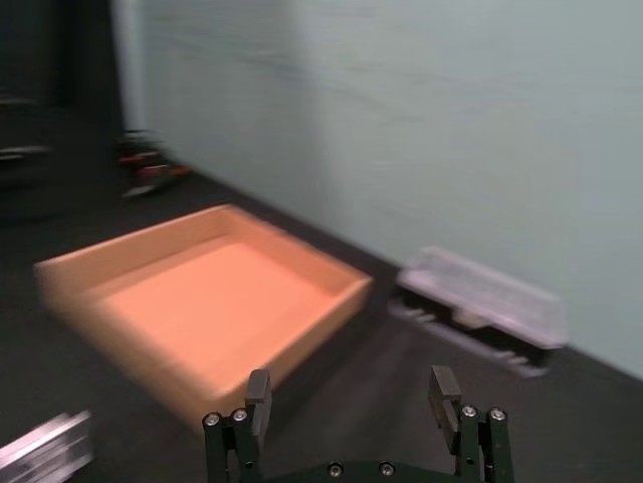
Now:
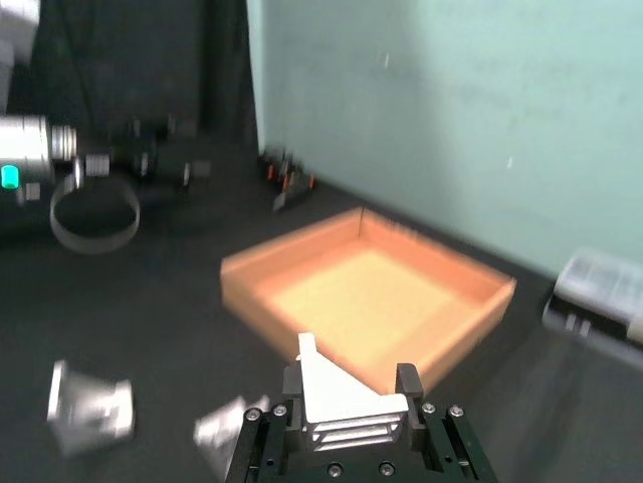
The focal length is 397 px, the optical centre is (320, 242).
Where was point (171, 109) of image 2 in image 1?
[12, 77]
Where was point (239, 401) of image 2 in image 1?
[55, 420]
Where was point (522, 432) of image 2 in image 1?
[363, 420]
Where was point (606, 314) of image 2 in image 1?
[443, 303]
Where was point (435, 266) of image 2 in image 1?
[296, 261]
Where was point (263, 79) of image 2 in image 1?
[134, 58]
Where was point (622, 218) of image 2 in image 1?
[467, 218]
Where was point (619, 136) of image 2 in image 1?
[465, 145]
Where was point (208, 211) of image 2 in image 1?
[47, 199]
